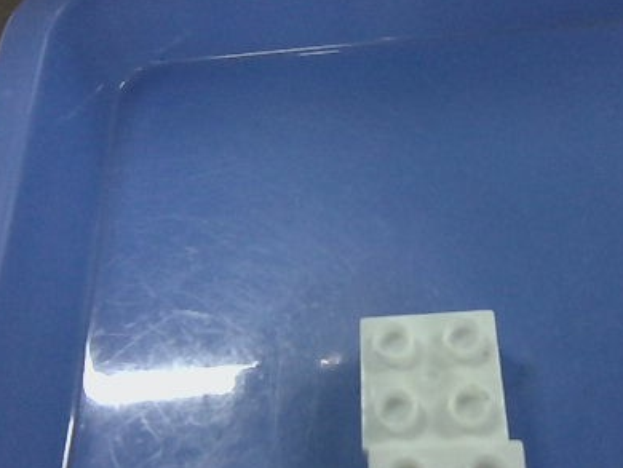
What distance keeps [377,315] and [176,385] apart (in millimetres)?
55

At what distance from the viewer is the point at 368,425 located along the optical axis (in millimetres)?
163

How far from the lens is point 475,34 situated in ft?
0.810

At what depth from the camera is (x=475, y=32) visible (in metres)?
0.247

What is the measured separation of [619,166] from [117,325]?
0.149 metres

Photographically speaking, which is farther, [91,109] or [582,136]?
[91,109]

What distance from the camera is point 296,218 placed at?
0.219 m

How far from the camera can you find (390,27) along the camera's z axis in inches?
9.73

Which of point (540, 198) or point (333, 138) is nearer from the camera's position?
point (540, 198)

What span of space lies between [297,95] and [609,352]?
0.412ft

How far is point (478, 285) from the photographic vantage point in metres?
0.198

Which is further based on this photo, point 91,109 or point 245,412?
point 91,109

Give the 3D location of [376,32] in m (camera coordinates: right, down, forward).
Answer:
(0.022, -0.067, 0.249)

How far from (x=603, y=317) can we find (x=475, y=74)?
0.092m

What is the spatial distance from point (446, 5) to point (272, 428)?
5.71 inches

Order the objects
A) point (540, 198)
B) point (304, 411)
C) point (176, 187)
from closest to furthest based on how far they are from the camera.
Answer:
1. point (304, 411)
2. point (540, 198)
3. point (176, 187)

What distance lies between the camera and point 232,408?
0.191m

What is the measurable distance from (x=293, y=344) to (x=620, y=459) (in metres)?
0.087

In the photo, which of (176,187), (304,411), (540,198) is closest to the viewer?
(304,411)

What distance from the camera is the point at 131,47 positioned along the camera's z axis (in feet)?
0.828

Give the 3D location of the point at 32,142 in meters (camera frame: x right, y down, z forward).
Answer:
(-0.076, -0.025, 0.215)

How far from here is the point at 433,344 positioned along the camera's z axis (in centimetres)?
17.0

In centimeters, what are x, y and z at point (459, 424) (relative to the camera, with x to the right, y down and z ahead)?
(3.2, 4.1, 15.8)
